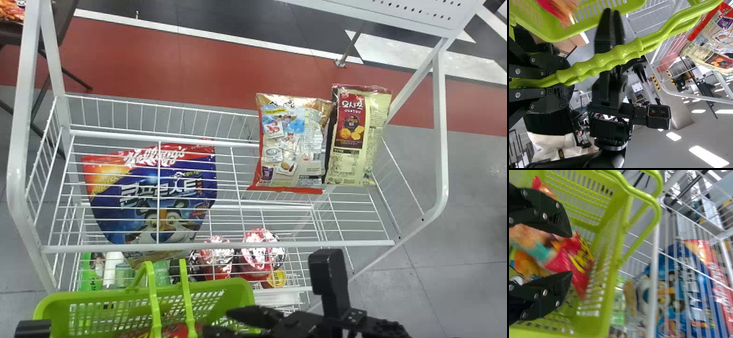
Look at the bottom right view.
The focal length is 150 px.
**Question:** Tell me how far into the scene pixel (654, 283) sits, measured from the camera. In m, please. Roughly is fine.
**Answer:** roughly 0.25 m

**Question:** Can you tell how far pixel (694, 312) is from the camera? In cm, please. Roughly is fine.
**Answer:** roughly 34 cm

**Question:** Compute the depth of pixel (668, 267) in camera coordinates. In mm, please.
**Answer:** roughly 416 mm

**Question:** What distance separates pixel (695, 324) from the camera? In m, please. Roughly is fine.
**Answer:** roughly 0.32 m

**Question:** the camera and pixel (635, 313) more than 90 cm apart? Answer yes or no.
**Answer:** no

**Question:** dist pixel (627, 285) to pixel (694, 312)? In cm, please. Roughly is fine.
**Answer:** roughly 24 cm

